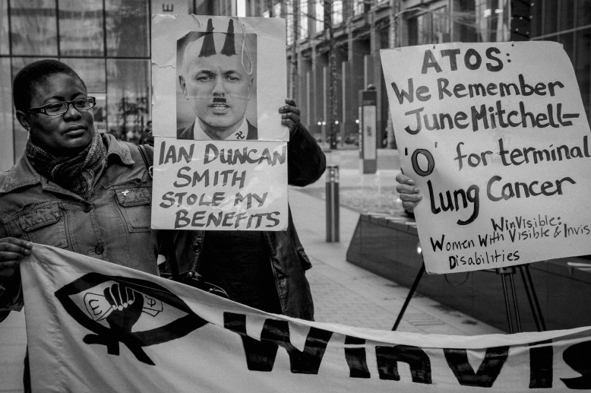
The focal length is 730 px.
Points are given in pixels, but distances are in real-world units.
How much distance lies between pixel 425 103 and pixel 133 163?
134 centimetres

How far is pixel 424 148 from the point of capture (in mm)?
3285

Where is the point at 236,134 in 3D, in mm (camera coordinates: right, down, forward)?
(-245, -256, 3049)

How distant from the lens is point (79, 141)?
2629 millimetres

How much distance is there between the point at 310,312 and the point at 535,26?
29.6 m

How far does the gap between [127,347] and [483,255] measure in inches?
61.0

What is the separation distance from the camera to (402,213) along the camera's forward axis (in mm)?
13546

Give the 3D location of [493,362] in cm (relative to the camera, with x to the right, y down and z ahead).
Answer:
(72, 61, 269)

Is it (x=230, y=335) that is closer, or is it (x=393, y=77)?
(x=230, y=335)

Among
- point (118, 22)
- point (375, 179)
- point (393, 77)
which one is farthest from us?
point (375, 179)

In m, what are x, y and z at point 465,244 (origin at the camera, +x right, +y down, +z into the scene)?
(0.74, 0.21, 3.21)

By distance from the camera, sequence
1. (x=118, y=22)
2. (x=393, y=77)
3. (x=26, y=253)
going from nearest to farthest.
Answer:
(x=26, y=253)
(x=393, y=77)
(x=118, y=22)

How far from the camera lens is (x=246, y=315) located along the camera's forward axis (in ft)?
8.97

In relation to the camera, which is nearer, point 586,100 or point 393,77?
point 393,77

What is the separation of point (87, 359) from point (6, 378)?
9.54 feet

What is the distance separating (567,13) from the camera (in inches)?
1087

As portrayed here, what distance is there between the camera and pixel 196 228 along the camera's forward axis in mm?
2942

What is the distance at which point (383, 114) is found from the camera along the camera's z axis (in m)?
55.9

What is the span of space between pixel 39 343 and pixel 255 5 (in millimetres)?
58718

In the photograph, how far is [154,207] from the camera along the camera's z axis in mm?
2829

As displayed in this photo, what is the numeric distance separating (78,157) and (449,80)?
5.59 ft

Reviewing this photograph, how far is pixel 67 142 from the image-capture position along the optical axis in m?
2.62

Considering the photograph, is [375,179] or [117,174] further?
[375,179]
